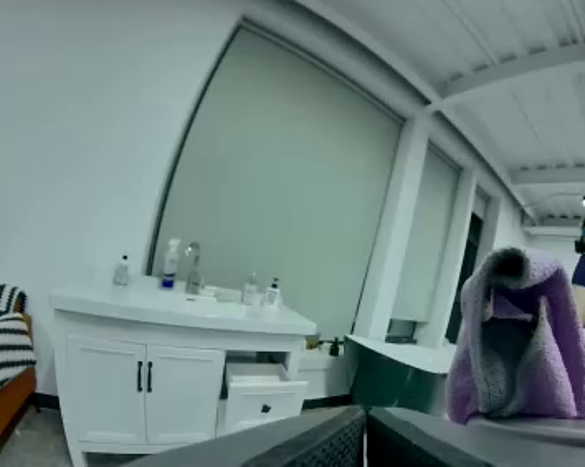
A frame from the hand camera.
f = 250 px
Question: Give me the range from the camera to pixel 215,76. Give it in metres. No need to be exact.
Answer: 1.5 m

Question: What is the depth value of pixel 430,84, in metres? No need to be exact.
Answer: 1.8 m

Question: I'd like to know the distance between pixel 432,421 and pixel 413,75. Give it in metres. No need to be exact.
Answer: 2.3 m

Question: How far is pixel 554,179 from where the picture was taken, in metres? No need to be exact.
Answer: 2.0 m

